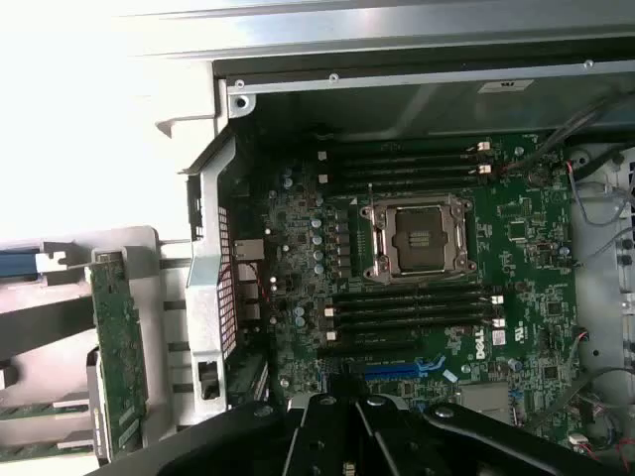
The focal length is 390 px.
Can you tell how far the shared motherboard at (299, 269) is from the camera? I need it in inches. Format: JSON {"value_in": 13.9}
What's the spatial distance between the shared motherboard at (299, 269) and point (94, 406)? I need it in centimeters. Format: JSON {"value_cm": 19.1}
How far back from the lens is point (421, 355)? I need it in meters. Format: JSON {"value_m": 0.354}
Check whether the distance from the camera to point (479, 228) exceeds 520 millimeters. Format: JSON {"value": false}
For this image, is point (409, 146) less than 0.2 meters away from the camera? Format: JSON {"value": false}
